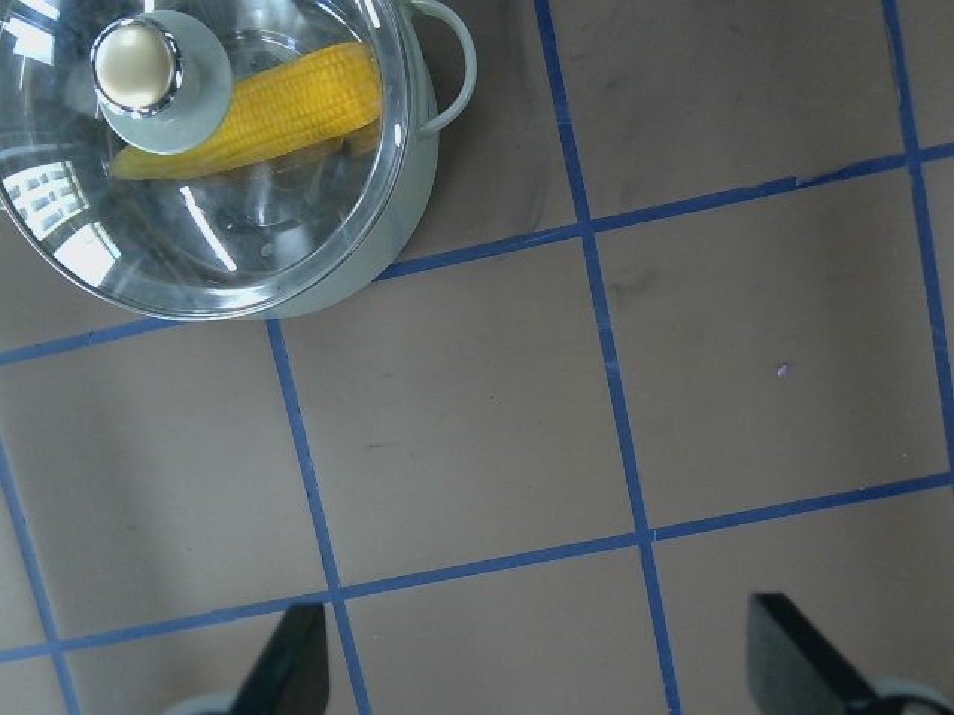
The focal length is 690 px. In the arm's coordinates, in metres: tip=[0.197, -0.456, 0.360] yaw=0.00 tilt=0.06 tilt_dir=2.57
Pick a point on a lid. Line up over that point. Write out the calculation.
Lid: pixel (105, 78)
Going straight down, the gripper lands at: (523, 406)
Offset right in the image ≈ -0.189 m
Offset up in the image ≈ 0.179 m
Image right, in the arm's axes = (cos(yaw), sin(yaw)) = (cos(0.00), sin(0.00)) = (1.000, 0.000)
Image up, in the arm's axes = (-sin(yaw), cos(yaw)) = (0.000, 1.000)
Move = offset right × image right + offset up × image up = -0.189 × (1.000, 0.000) + 0.179 × (0.000, 1.000) = (-0.189, 0.179) m
New position = tip + move = (0.197, -0.456) + (-0.189, 0.179) = (0.008, -0.277) m
Length of the move = √((-0.189)² + 0.179²) = 0.260 m
Lined up already (within 0.02 m)? 0.260 ≥ 0.02, so no
